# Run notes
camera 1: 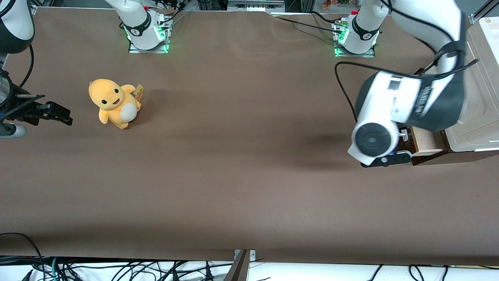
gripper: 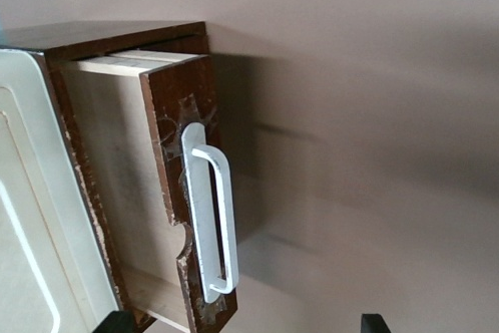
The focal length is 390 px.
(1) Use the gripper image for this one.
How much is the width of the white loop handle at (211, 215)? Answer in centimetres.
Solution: ~4.2 cm
